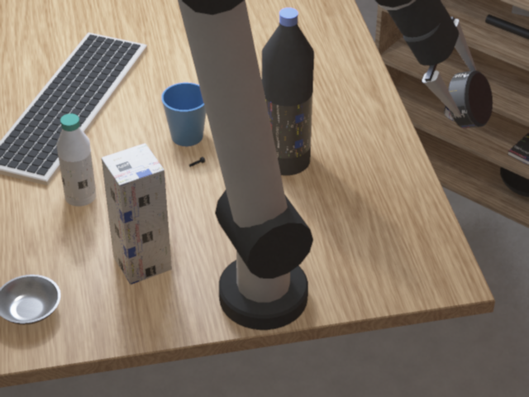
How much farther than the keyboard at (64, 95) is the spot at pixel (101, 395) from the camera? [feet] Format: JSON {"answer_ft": 2.2}
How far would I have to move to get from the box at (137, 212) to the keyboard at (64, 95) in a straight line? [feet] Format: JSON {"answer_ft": 1.7}
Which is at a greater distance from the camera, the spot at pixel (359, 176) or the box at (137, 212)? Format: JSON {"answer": "spot at pixel (359, 176)"}
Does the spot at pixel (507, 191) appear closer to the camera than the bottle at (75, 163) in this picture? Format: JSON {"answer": false}
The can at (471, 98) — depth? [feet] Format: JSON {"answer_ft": 5.7}
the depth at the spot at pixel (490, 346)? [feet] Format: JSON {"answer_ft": 9.8}
